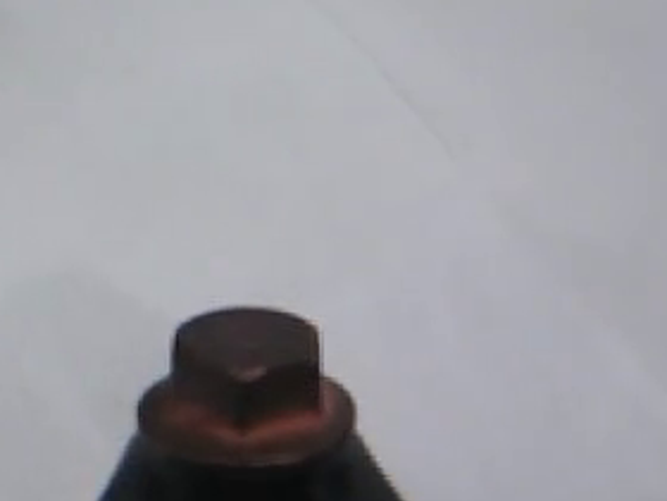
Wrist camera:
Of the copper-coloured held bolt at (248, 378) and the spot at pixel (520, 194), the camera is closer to the copper-coloured held bolt at (248, 378).
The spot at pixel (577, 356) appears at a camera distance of 65.9 centimeters.
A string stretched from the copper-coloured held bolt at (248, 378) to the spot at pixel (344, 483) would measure 1.4 centimeters.
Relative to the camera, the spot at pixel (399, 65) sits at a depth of 68.1 centimeters.
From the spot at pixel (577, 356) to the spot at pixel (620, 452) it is 5.5 centimeters.
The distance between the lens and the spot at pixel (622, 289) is 67.2 centimeters.
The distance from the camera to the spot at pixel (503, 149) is 67.1 centimeters.
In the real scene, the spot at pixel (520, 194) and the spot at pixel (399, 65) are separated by 10.1 centimeters, point to point.
